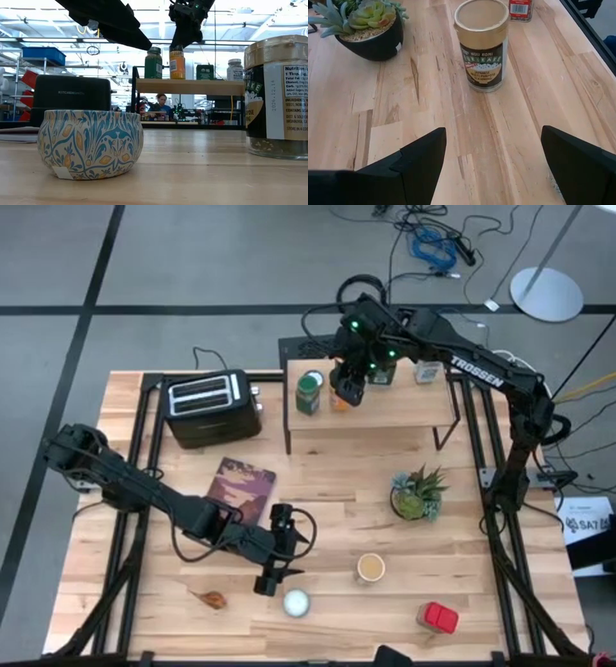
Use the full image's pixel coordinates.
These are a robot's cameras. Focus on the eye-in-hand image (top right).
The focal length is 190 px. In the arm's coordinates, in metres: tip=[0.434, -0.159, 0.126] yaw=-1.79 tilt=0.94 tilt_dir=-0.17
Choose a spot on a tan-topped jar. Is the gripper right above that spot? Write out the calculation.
Tan-topped jar: at (481, 46)
Going straight down, the gripper lands at: (494, 181)
Offset right in the image ≈ -0.008 m
Offset up in the image ≈ 0.116 m
Image right, in the arm's axes = (cos(yaw), sin(yaw)) = (cos(-1.79), sin(-1.79)) = (-0.217, -0.976)
Image up, in the arm's axes = (-sin(yaw), cos(yaw)) = (0.976, -0.217)
Move = offset right × image right + offset up × image up = -0.008 × (-0.217, -0.976) + 0.116 × (0.976, -0.217) = (0.115, -0.017) m
Goal = tip + move = (0.434, -0.159) + (0.115, -0.017) = (0.549, -0.176) m
Length of the move = √(0.115² + (-0.017)²) = 0.116 m
Lined up (within 0.02 m)? 0.116 ≥ 0.02, so no
